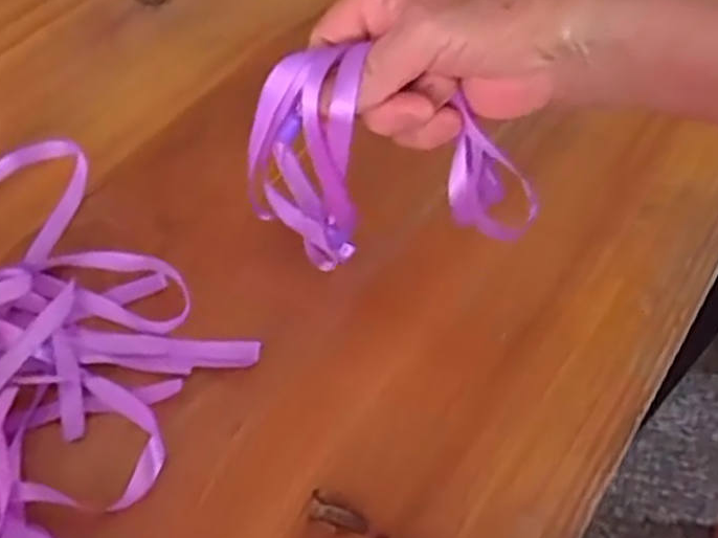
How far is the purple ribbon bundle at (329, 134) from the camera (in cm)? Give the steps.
Opposite edges: (249, 196), (535, 196)
True size ≈ 13.1 cm
Size in pixels = 535 - 249 = 286 px
Focal length ≈ 830 px
Distance from the camera = focal length × true size / size in pixels = 830 × 13.1 / 286 = 38.0 cm
